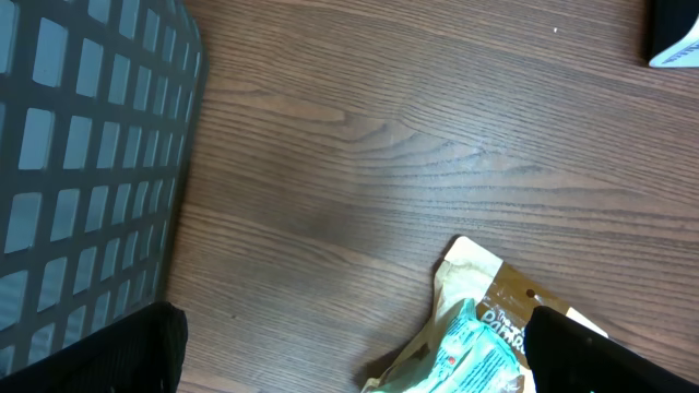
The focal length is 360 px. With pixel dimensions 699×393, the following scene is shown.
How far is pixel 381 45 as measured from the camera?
319 millimetres

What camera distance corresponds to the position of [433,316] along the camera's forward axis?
32.3 centimetres

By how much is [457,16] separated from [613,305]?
303 mm

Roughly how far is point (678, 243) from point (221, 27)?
46.5 centimetres

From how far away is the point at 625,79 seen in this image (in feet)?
1.024

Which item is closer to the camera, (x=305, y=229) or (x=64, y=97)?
(x=64, y=97)

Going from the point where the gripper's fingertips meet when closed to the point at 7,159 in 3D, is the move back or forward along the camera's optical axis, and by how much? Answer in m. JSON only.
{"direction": "forward", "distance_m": 0.043}

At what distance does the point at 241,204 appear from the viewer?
13.25 inches

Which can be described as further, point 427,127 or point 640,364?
point 427,127

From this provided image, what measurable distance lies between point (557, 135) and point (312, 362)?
315mm

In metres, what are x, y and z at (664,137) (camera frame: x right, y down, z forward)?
(0.280, -0.054, 0.315)

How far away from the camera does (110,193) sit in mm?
214

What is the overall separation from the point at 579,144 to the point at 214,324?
1.262 ft

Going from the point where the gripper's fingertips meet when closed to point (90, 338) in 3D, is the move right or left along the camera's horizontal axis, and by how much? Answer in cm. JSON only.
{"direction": "left", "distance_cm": 5.1}

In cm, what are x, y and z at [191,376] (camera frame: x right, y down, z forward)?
(-16.3, 18.1, 35.6)

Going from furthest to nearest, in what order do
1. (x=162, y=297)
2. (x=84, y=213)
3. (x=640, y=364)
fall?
(x=162, y=297) → (x=84, y=213) → (x=640, y=364)

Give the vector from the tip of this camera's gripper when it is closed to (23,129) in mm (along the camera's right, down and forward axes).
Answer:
(-132, -61, 47)

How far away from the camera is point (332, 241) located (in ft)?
1.102

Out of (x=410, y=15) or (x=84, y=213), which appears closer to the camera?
(x=84, y=213)

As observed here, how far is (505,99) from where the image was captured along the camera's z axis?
0.318 metres

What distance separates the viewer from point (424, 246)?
332mm

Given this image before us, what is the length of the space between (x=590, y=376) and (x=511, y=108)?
0.289 meters

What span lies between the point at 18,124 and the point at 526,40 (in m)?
0.355

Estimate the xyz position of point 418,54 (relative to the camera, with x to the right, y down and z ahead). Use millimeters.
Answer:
(60, -129, 319)

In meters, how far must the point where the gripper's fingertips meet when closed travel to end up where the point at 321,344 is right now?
0.275

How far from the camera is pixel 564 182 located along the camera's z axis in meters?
0.322

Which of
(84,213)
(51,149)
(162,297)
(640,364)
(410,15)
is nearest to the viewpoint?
(640,364)
